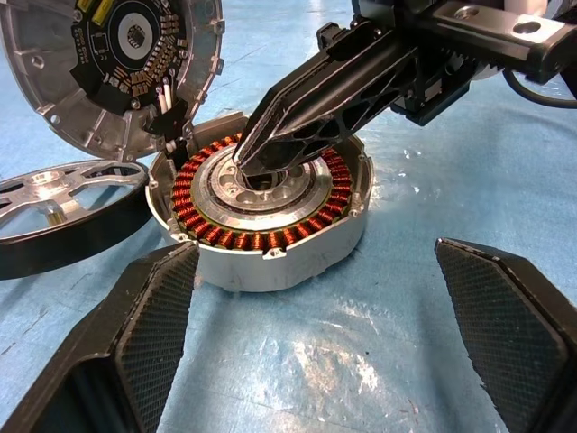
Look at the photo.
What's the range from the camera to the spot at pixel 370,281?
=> Depth: 14.4 cm.
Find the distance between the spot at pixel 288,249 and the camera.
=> The depth is 11.6 cm.
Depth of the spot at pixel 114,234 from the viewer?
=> Roughly 13.6 cm from the viewpoint.
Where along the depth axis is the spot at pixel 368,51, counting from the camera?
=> Estimated at 11.8 cm.
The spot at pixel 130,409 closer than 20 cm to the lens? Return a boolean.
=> True
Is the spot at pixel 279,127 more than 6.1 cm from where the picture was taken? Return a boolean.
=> True
